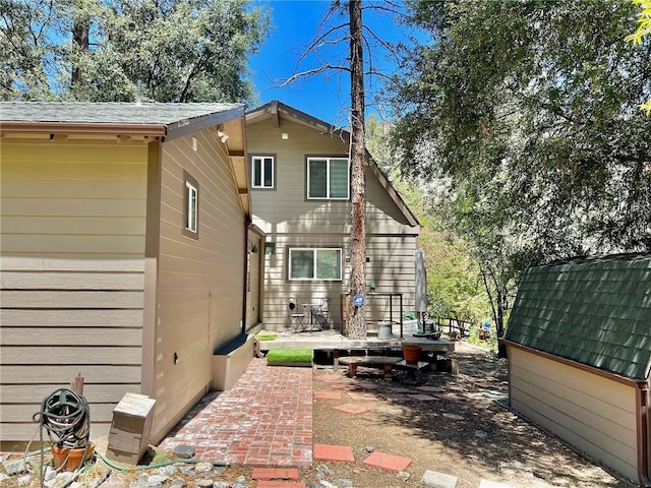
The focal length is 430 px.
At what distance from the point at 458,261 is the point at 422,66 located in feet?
43.4

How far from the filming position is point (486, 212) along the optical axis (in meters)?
10.1

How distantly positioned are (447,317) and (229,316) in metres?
14.9

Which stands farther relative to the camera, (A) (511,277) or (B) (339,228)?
(B) (339,228)

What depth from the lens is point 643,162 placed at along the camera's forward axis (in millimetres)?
6707

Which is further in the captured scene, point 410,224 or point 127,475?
point 410,224

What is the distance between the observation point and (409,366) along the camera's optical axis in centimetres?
822

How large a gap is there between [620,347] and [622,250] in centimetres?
449

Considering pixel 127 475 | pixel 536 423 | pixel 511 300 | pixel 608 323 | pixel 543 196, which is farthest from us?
pixel 511 300

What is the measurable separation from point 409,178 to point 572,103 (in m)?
4.62

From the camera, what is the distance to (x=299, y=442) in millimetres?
4508

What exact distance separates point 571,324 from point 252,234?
24.2ft

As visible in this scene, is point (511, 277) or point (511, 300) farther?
point (511, 300)

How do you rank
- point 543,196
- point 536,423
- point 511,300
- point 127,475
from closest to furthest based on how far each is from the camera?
point 127,475
point 536,423
point 543,196
point 511,300

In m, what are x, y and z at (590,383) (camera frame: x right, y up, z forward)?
(2.93, -1.55, 4.75)

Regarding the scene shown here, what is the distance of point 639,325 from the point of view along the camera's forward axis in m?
4.20

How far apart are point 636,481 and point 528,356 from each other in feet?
7.79

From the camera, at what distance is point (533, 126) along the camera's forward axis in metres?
7.91

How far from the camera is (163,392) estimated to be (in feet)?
14.1

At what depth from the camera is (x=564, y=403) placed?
5.32 metres

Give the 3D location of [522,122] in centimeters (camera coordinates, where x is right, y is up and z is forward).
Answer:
(374, 231, 818)

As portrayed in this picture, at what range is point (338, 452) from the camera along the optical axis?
14.7 ft

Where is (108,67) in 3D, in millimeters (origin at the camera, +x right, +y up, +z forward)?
(-6516, 5295, 12906)
